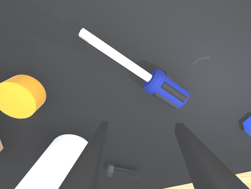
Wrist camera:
Does the hand have to go higher or lower in its camera image to point at the cup? Answer: down
How much lateral travel brings the tool tip in line with the cylinder? Answer: left: 4.5 inches
Would the tool's pointing direction hit within 2 inches of the screwdriver? Answer yes or no. Answer: yes
Where does the cup sit, left or right, with respect to the gripper? Answer: left
How far forward of the tool tip is the cup, along the tool axis? Answer: 1.3 inches
Along the tool's pointing axis, how far past the tip is the screwdriver? Answer: 2.3 inches
